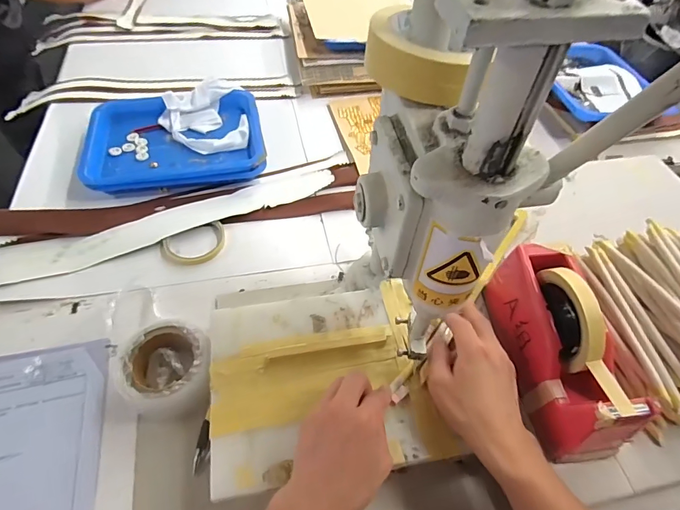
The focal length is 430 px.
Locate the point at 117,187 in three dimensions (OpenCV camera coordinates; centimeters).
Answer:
(-33.8, -10.3, 64.8)

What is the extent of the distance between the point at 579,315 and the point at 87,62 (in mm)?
1003

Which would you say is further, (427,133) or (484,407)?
(484,407)

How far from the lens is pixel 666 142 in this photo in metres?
0.82

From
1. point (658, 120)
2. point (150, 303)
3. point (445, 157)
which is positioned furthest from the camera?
point (658, 120)

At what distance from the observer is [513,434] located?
0.38 meters

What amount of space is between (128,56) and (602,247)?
95.8cm

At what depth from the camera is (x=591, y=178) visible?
2.246ft

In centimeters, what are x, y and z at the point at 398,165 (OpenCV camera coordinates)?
(4.1, -6.2, 29.4)

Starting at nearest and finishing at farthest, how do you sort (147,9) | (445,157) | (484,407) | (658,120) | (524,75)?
(524,75), (445,157), (484,407), (658,120), (147,9)

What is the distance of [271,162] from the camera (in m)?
0.74

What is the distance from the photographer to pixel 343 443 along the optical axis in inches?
13.36

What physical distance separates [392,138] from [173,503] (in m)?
0.40

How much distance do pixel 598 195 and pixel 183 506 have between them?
0.70m

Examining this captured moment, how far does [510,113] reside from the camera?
22.0 cm

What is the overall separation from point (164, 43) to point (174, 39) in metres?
0.02

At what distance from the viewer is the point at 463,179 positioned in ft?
0.82

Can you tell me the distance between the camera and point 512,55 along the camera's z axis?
0.661 ft

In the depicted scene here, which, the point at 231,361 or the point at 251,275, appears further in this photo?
the point at 251,275

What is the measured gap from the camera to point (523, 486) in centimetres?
35.9

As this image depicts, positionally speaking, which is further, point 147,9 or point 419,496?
point 147,9

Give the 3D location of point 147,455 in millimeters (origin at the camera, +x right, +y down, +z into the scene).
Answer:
(-203, 212, 448)

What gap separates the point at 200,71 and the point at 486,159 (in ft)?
2.73
